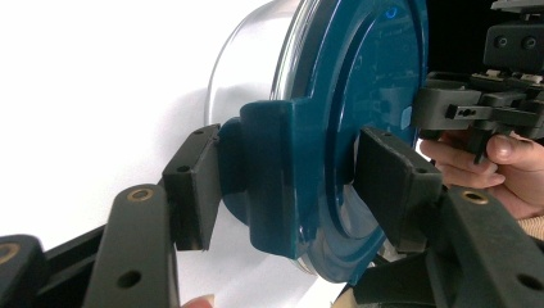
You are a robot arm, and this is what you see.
Judging by eye, the surface at (240, 272) is 6 in from the camera.
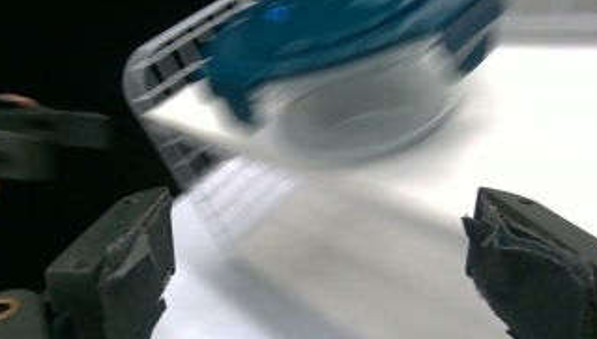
Judging by eye, the surface at (330, 60) is 7 in from the camera.
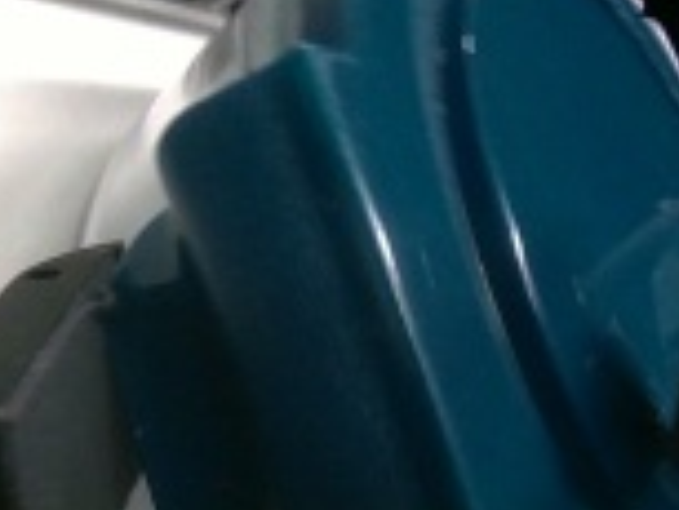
Judging by eye, the surface at (308, 15) is 4 in from the camera.
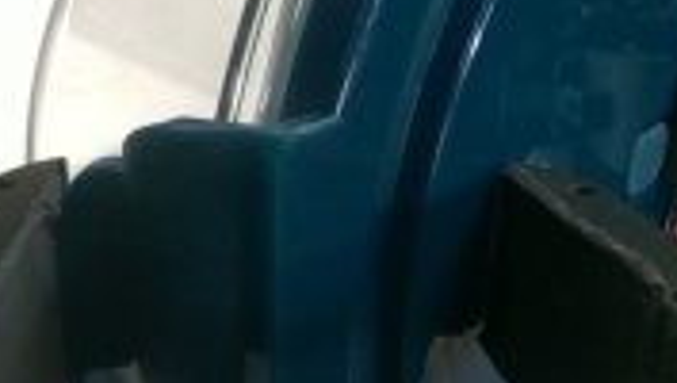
Judging by eye, the surface at (51, 350) is 4 in from the camera.
